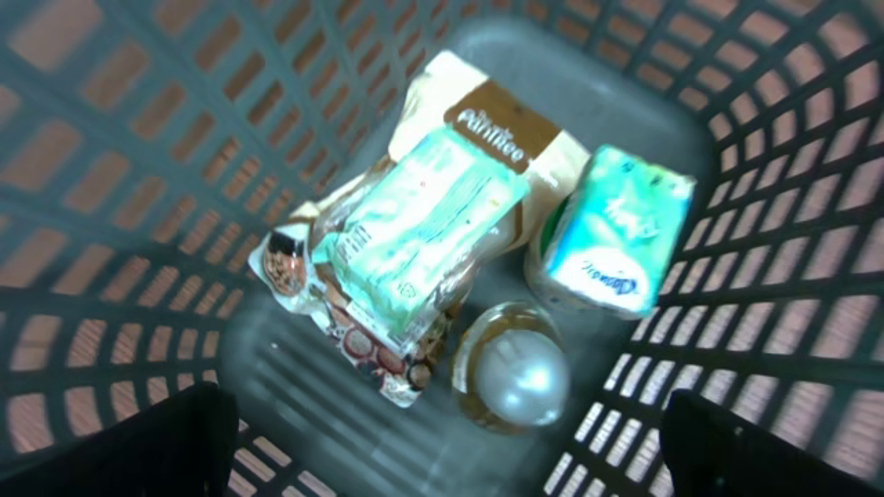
In this photo, the way the pale green packet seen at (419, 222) must go, left or right, to reach the basket seen at (198, 111) is left.
best vertical move in the frame to get away from the basket seen at (198, 111): down
The vertical direction in the picture that takes the pale green packet to the basket seen at (198, 111) is up.
